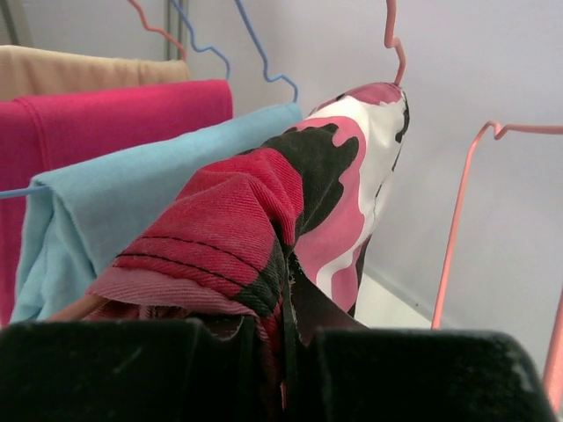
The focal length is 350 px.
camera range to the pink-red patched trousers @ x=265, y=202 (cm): 10.6
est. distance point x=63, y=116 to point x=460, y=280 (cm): 54.2
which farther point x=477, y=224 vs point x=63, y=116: point x=477, y=224
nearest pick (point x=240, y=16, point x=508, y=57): point x=508, y=57
